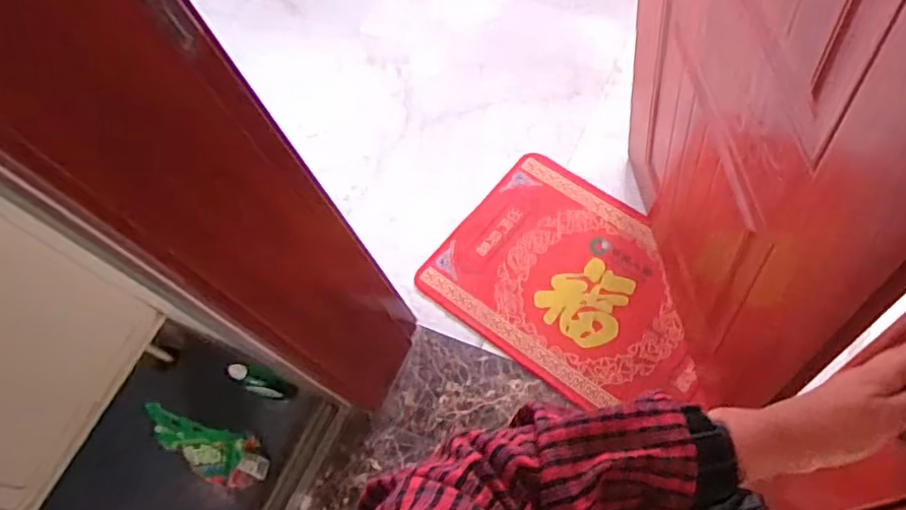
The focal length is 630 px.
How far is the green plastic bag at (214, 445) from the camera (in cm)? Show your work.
Opposite edges: (150, 422), (270, 465)
Real size: about 26.2 cm
Apparent size = sqrt((270 - 150)^2 + (465 - 422)^2) = 127 px
Depth = focal length * real size / apparent size = 630 * 26.2 / 127 = 130.0 cm
